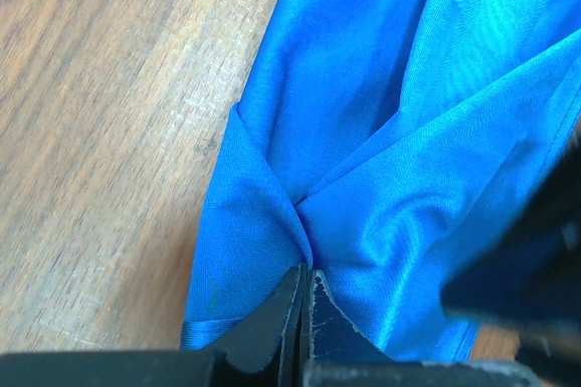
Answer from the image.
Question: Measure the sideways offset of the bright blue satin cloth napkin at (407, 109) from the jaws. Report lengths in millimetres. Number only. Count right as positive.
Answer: +40

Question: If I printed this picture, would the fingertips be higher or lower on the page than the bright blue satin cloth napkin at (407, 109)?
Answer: lower

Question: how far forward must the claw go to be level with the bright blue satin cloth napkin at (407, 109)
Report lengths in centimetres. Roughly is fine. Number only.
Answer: 5

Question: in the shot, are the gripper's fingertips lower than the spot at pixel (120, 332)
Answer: no

